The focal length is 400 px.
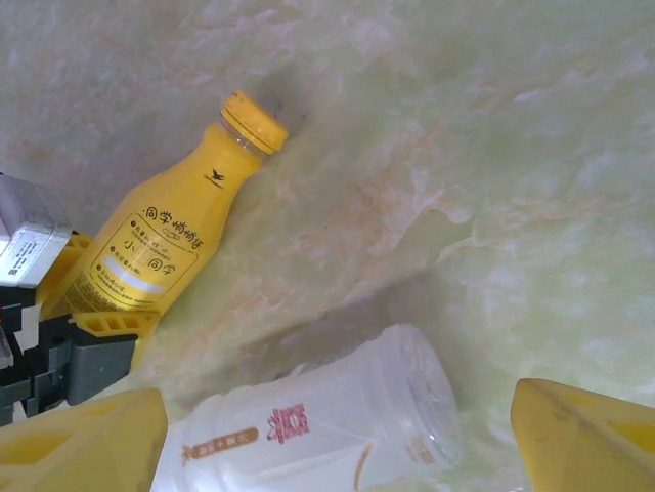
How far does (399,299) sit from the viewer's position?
0.784 ft

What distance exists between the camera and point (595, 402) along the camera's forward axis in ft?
0.252

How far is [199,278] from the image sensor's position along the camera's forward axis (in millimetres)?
299

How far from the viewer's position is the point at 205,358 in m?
0.288

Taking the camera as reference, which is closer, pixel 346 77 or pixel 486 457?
pixel 486 457

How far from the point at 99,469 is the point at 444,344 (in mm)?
189

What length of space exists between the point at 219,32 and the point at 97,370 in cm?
26.5

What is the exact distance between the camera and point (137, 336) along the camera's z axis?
0.247 meters

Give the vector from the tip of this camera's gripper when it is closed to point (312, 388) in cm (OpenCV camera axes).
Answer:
(-1.0, 3.0, 9.2)

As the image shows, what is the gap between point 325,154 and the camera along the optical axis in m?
0.270

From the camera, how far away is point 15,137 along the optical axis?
412 mm

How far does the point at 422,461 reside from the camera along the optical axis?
6.84 inches

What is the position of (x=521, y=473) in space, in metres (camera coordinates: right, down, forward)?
(0.099, 0.117, 0.204)

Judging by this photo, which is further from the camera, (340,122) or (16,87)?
(16,87)

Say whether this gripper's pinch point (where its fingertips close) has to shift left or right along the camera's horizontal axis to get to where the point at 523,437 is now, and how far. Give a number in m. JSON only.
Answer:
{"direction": "right", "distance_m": 0.042}

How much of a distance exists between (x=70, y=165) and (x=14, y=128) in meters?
0.106

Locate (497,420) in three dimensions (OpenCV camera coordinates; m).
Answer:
(0.090, 0.093, 0.211)

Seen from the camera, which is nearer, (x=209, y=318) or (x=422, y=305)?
(x=422, y=305)

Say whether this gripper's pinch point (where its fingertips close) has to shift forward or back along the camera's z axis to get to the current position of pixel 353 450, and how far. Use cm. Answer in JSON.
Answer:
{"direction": "forward", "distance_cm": 8.2}

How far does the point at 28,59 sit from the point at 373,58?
1.278 feet

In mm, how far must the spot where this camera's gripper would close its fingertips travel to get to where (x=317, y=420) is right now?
98

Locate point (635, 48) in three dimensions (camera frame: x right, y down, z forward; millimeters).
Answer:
(160, -104, 207)

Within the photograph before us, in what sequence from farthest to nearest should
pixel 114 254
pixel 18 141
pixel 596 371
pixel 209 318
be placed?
pixel 18 141, pixel 209 318, pixel 114 254, pixel 596 371

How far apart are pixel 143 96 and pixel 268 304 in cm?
22.0

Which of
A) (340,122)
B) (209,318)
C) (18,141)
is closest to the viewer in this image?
(340,122)

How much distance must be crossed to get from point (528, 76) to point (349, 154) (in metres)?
0.113

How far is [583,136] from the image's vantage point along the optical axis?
211mm
